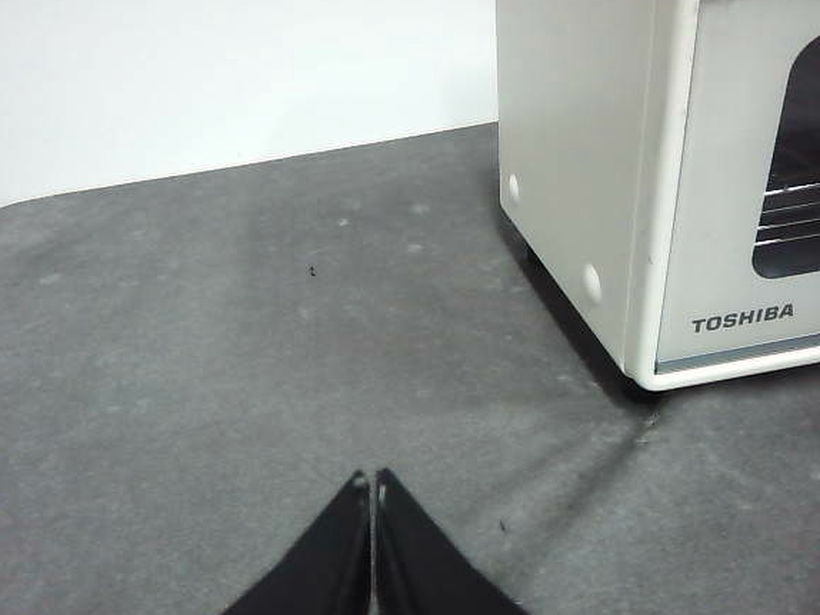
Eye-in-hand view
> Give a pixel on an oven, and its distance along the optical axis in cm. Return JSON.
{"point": [649, 203], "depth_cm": 23.3}
